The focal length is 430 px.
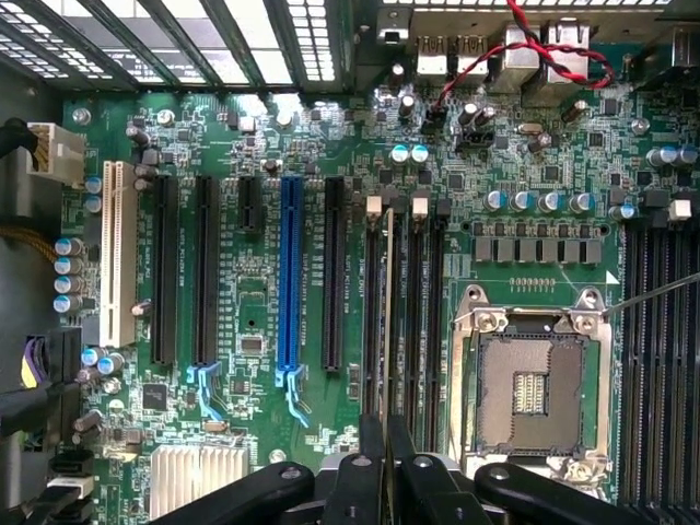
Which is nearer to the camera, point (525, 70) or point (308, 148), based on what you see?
point (525, 70)

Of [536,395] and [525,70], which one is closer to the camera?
[525,70]

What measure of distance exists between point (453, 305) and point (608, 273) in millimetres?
76

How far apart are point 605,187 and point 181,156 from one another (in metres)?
0.206

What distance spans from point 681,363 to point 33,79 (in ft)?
1.088

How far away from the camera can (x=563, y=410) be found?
8.07 inches

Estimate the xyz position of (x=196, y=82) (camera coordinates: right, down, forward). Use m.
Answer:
(-0.072, -0.088, 0.202)

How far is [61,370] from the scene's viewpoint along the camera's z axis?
0.197 meters

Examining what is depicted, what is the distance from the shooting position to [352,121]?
0.684 ft

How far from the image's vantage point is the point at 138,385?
8.31 inches

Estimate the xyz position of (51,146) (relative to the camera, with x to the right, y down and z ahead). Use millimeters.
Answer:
(-130, -53, 186)

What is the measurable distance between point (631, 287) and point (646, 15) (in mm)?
115

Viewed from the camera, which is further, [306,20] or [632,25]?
[632,25]

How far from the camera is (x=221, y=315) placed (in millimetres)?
210

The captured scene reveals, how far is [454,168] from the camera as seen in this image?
207mm

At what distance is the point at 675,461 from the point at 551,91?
183 millimetres

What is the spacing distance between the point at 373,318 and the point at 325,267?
0.111ft

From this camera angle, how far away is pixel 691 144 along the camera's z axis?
0.665ft

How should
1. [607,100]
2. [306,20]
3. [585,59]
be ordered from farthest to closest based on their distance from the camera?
[607,100], [585,59], [306,20]

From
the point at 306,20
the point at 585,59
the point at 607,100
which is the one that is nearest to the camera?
the point at 306,20

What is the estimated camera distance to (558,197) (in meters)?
0.198

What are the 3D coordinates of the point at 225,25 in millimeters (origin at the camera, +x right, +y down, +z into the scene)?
(-44, -87, 153)

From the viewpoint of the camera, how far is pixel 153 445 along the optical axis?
21.1 centimetres
